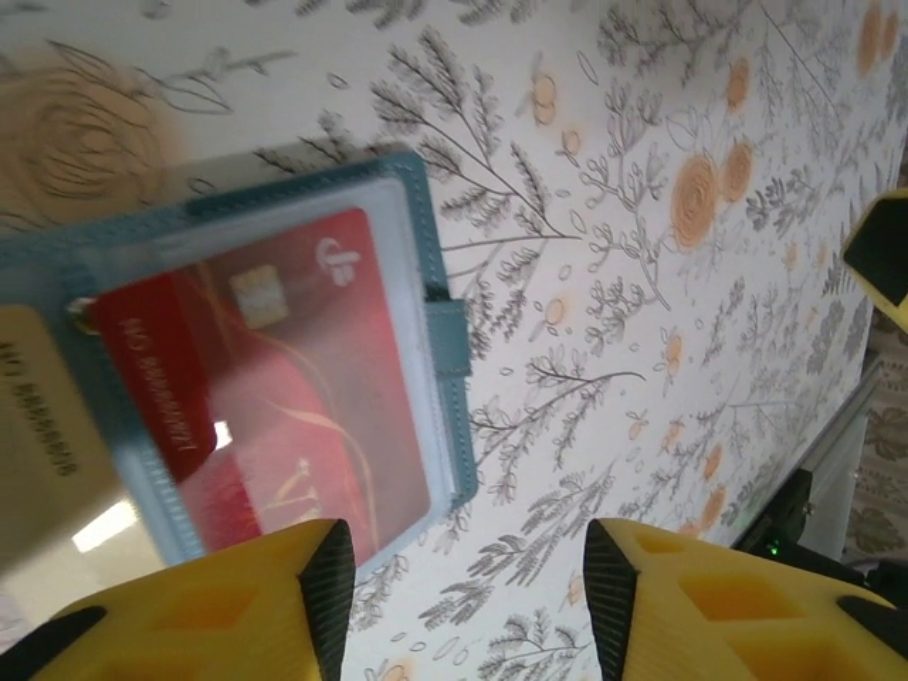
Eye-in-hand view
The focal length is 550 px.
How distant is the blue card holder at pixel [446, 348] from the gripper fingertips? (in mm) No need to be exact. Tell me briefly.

roughly 60 mm

